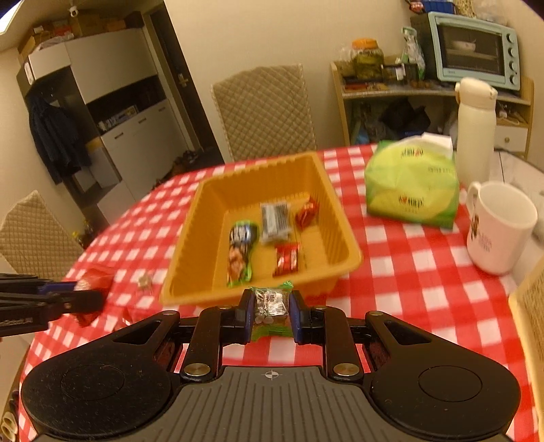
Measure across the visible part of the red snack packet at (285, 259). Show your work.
Real span ≈ 2.7 cm
Opposite edges: (277, 259), (298, 260)
Span in the image = √((298 - 277)² + (260 - 259)²) = 21 px
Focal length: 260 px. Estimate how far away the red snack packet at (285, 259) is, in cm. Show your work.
Depth = focal length · real span / span in the image = 260 · 2.7 / 21 = 33.4 cm
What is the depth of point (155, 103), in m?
2.572
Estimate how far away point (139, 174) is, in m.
2.347
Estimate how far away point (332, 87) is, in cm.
109.6
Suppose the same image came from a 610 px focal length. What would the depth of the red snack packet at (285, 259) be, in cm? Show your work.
Depth = focal length · real span / span in the image = 610 · 2.7 / 21 = 78.4 cm
